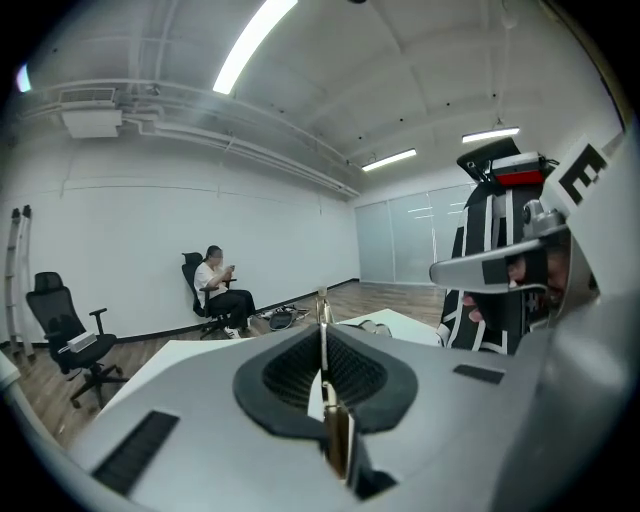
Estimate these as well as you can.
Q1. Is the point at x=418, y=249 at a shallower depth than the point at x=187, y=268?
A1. No.

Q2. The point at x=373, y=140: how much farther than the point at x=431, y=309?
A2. Looks like 0.86m.

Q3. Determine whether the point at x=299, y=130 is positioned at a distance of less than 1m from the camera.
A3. No.

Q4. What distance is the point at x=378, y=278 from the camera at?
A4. Looks like 4.22m.

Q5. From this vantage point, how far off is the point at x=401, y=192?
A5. 3.68m, roughly.

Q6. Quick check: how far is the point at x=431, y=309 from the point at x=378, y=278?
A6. That's roughly 2.05m.

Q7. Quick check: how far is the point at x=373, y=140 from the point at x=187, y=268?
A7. approx 4.48m

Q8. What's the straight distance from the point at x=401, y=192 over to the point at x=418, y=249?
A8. Around 1.62m.

